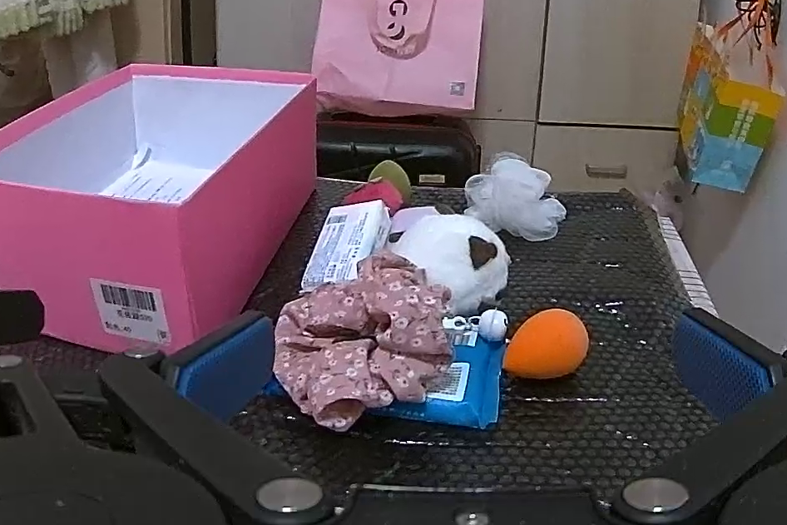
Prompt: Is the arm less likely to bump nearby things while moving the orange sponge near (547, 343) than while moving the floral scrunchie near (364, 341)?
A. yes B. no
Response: A.

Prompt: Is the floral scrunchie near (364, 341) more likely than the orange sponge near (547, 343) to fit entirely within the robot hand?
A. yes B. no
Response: B.

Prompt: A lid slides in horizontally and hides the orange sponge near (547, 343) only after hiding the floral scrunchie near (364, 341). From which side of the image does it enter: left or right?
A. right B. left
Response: B.

